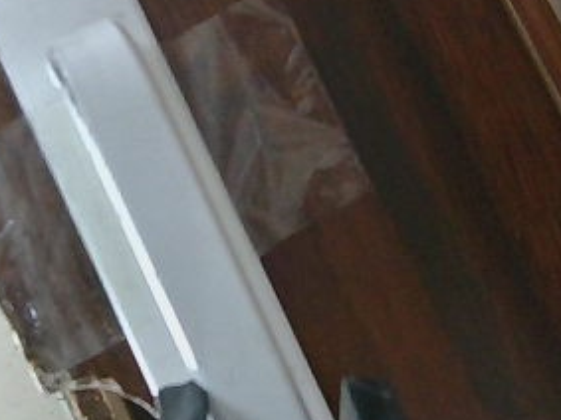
pixel x=278, y=121 z-depth (m)	0.179
the white handle near x=155, y=252 camera distance (m)	0.143
pixel x=476, y=214/pixel x=217, y=415 farther from lens	pixel x=476, y=214
pixel x=439, y=98 to pixel x=123, y=250 depth separation (m)	0.161
pixel x=431, y=353 z distance from camera (m)	0.200
lens-to-pixel x=131, y=129 distance (m)	0.145
